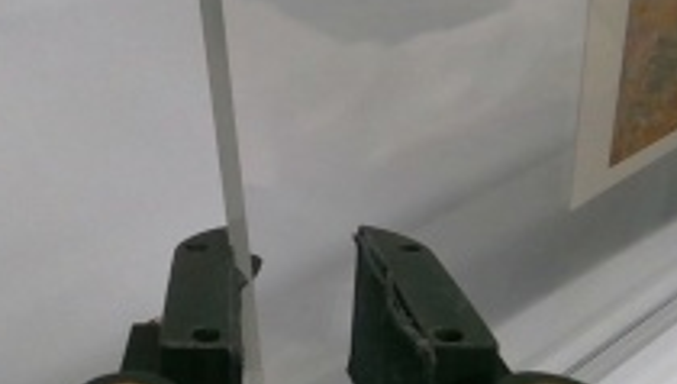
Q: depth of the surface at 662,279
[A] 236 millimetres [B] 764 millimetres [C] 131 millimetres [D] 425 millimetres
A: [A] 236 millimetres
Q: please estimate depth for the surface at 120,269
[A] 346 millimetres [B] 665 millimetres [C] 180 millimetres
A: [C] 180 millimetres
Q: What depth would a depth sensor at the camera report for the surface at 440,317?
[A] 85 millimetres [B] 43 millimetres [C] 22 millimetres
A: [A] 85 millimetres
